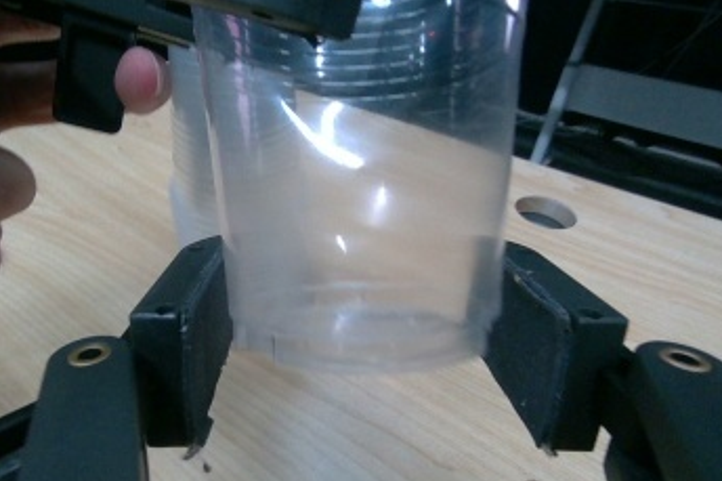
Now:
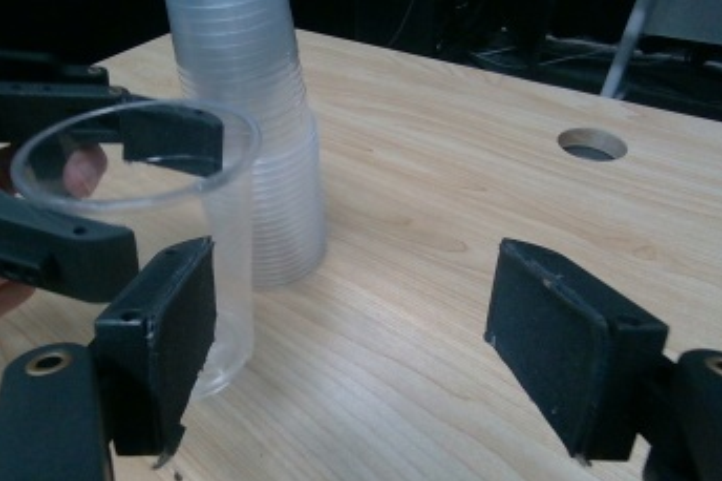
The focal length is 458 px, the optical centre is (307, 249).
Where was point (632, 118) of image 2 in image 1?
[578, 190]
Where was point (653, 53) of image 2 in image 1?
[573, 126]
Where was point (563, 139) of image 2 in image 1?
[519, 206]
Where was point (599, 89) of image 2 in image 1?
[529, 154]
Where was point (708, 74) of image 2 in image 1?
[617, 148]
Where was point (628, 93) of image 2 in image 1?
[553, 159]
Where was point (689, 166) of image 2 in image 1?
[630, 239]
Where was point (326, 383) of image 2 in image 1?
[308, 452]
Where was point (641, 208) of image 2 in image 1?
[594, 277]
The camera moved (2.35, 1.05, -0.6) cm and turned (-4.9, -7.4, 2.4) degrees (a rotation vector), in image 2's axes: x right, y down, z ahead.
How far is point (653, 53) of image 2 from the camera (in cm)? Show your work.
Same point in image 1: (573, 126)
Lens distortion: small
Corrected for the turn = (573, 126) rotated by (4.9, 7.4, -2.4) degrees = (662, 55)
Disparity in x = 662 - 653 = 9 px, too small to triangulate
Depth by eye: about 168.5 cm
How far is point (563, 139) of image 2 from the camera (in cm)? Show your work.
Same point in image 1: (519, 206)
Lens distortion: small
Corrected for the turn = (519, 206) rotated by (4.9, 7.4, -2.4) degrees = (596, 150)
Disparity in x = 596 - 563 = 33 px
Pixels from centre = 596 - 307 = 289 px
Depth = (focal length * move right - pixels from centre * move ahead) / disparity = (458 * 2.35 - 289 * (-0.6)) / 33 = (1076.3 - (-173.4)) / 33 = 1249.7 / 33 = 37.9 cm
